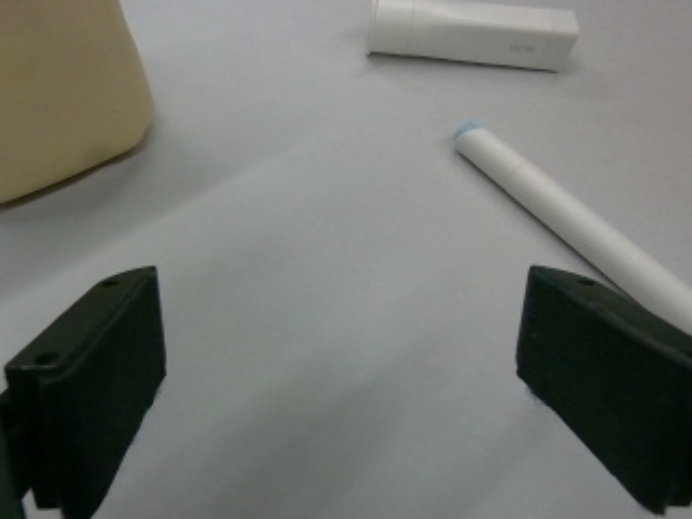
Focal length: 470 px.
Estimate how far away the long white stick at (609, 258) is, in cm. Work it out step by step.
True size: about 1.3 cm
Opposite edges: (599, 272), (626, 238)
Apparent size = sqrt((626 - 599)^2 + (272 - 238)^2) = 43 px
Depth = focal length * true size / apparent size = 470 * 1.3 / 43 = 14.2 cm
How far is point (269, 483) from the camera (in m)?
0.120
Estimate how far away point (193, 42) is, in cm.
23.6
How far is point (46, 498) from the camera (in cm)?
6.6
